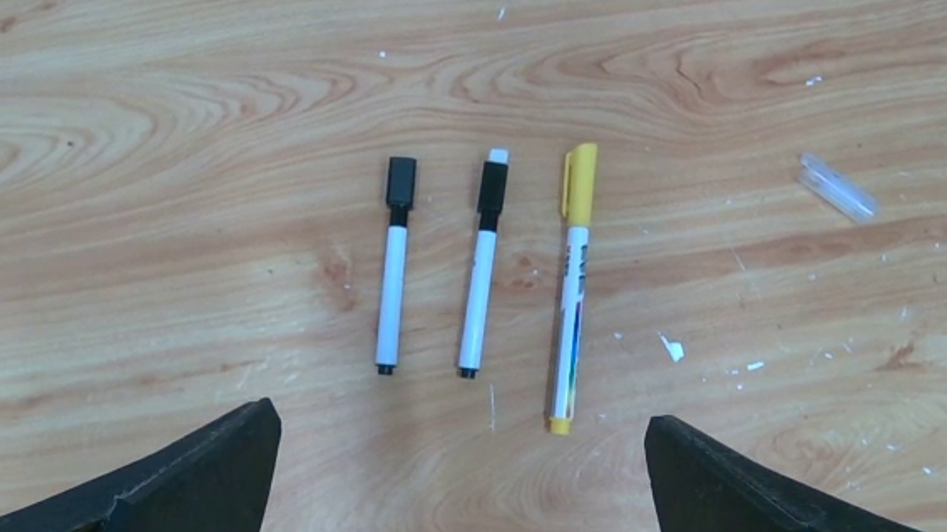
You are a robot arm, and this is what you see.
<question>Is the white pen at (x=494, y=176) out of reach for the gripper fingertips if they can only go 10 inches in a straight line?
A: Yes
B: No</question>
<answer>B</answer>
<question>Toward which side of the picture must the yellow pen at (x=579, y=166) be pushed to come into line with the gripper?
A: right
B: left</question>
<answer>B</answer>
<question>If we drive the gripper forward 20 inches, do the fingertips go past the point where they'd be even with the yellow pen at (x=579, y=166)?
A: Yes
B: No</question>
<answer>A</answer>
